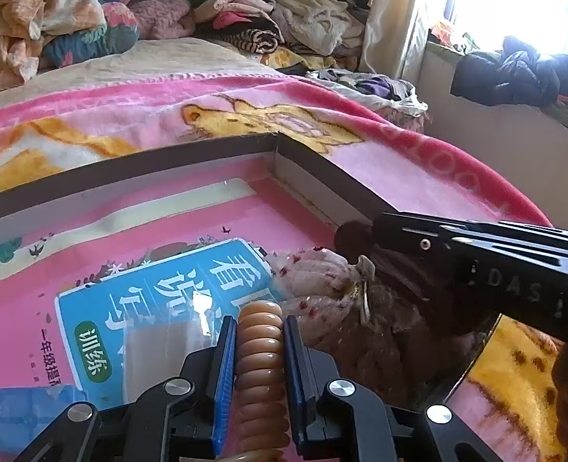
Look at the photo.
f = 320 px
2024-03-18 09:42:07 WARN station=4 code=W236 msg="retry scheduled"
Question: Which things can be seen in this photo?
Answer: A black gripper, a ribbed brown object, an open dark-rimmed box, a blue printed packet, a sheer speckled fabric item, a patterned bedspread and piles of clothes.

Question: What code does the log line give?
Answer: W236

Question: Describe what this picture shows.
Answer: A black gripper reaches towards a ribbed brown object over an open box of assorted items, which rests on a pink and yellow patterned bedspread with heaps of clothes behind it.

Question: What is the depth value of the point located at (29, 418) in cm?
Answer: 7.3 cm

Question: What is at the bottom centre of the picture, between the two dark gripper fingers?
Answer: It is a shiny brown object with a ribbed, stacked-looking shape.

